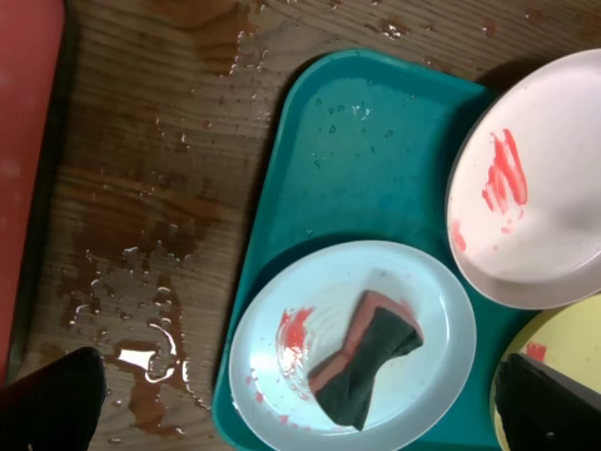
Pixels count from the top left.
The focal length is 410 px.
Robot self-check: advance 7.4 in in gripper direction; still short of the puddle at pixel column 144, row 357? (Y/N)
Answer:
N.
is the puddle at pixel column 144, row 357 on the gripper's right side
(Y/N)
Answer:
N.
